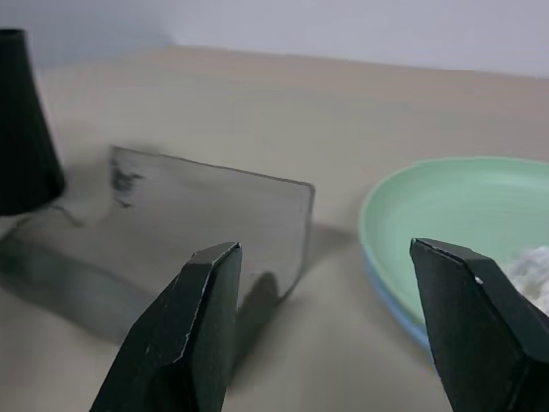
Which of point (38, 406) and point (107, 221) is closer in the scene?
point (38, 406)

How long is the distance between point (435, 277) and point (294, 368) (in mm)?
92

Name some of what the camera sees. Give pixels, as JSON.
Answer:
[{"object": "black cup", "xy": [10, 123]}]

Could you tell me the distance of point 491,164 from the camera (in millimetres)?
261

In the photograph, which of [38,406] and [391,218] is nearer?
[38,406]

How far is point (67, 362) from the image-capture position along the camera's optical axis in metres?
0.17

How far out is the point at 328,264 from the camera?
212 mm

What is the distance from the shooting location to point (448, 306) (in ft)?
0.26

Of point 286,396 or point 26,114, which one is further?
point 26,114

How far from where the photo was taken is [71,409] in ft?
0.49

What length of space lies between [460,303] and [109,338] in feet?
0.51

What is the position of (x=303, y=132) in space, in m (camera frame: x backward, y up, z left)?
(-0.386, 0.072, -0.029)

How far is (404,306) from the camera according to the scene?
0.16 m

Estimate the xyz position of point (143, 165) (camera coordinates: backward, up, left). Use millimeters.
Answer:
(-244, 25, 81)

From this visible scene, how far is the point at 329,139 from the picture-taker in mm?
369

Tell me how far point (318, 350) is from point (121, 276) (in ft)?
0.37

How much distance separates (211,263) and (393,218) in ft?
0.57

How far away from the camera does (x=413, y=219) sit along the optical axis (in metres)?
0.24
